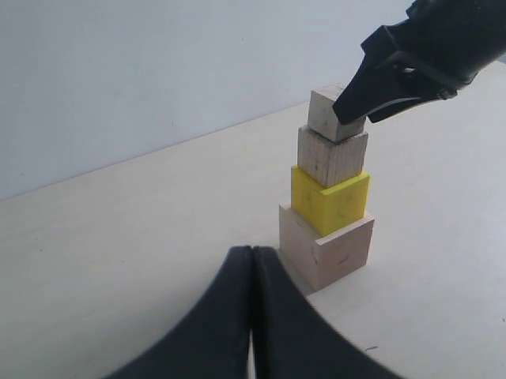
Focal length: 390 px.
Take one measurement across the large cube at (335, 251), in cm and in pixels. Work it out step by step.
True span ≈ 10.0 cm
Edge pixels: (279, 243), (368, 256)
Apparent span = √((368 − 279)² + (256 − 243)²) = 90 px
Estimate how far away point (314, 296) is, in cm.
42.2
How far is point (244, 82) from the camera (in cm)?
67.5
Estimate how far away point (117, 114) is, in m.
0.59
